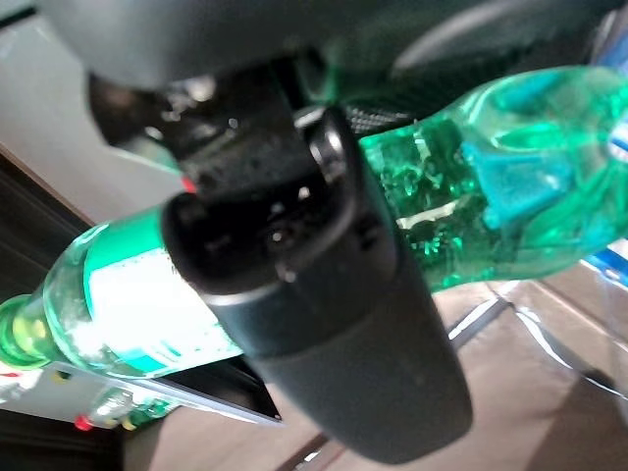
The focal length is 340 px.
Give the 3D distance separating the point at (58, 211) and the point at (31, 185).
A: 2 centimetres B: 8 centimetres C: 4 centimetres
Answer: B
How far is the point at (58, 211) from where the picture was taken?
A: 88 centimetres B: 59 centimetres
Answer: A
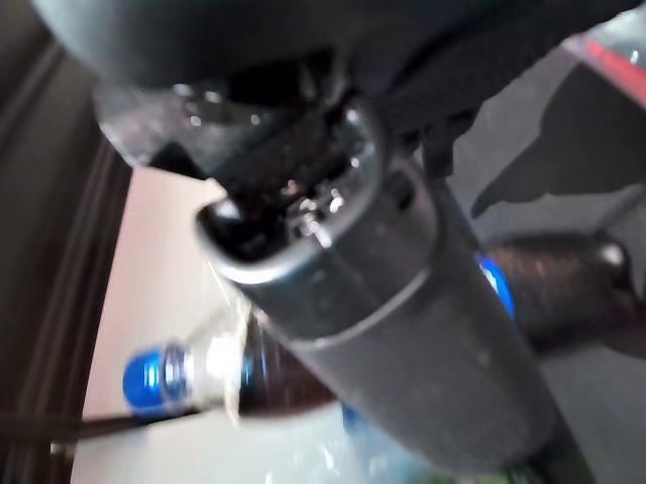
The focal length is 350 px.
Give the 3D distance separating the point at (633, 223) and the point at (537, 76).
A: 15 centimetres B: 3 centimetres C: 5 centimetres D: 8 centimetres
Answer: A
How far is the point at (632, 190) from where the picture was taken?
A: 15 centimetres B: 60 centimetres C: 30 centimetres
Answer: C
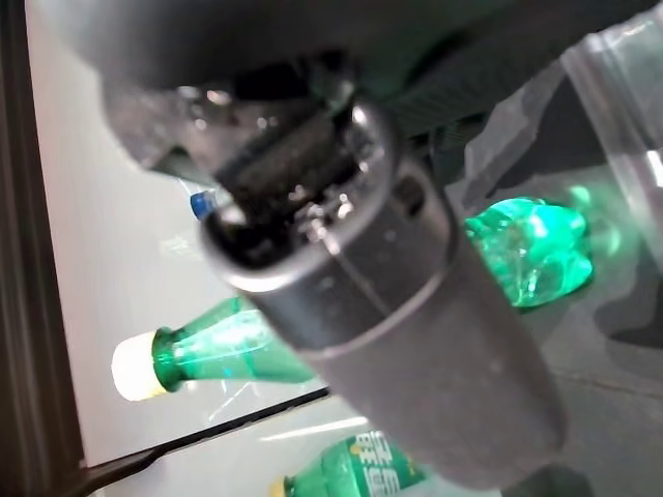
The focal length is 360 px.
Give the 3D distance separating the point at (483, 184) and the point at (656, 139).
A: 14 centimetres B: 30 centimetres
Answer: A
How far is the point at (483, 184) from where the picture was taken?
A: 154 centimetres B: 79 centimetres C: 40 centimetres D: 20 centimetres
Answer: C
